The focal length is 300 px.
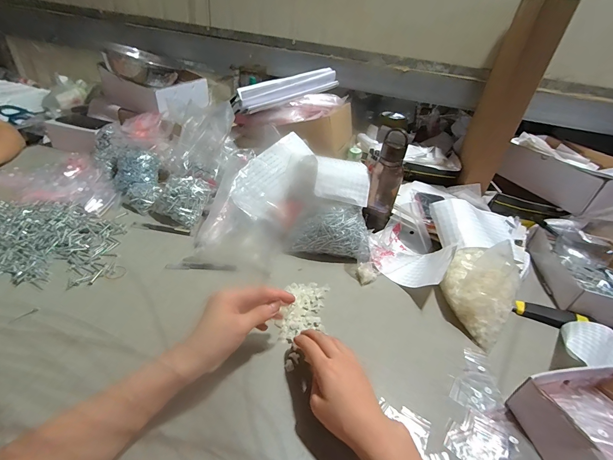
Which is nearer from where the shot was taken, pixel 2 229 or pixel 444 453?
pixel 444 453

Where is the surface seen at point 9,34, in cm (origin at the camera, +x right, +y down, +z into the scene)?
(-110.7, -72.8, 112.8)

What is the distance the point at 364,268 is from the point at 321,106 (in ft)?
1.538

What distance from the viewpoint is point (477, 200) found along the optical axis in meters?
0.821

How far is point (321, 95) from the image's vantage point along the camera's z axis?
2.753 feet

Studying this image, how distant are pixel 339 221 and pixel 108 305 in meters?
0.431

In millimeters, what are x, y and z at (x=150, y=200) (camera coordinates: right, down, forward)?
(-362, -69, 702)

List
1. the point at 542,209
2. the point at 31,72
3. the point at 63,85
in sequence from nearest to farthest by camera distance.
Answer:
1. the point at 542,209
2. the point at 63,85
3. the point at 31,72

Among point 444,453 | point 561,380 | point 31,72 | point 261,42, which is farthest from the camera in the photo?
point 31,72

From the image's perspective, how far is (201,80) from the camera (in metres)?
0.954

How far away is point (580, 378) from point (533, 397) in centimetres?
9.8

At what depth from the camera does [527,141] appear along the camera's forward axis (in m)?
0.801

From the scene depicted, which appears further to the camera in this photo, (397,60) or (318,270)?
(397,60)

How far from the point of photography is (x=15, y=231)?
0.558 meters

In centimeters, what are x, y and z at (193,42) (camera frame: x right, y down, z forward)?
(-38.4, -63.9, 103.1)

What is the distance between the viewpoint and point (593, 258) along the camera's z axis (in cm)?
65.7

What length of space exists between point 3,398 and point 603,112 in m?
1.381

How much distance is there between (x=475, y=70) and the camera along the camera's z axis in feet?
2.700

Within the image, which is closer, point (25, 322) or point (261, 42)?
point (25, 322)

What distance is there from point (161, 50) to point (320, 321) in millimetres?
1113

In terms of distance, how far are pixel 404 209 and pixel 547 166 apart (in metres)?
0.429

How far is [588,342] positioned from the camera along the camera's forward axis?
0.477m

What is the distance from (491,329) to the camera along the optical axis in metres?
0.510
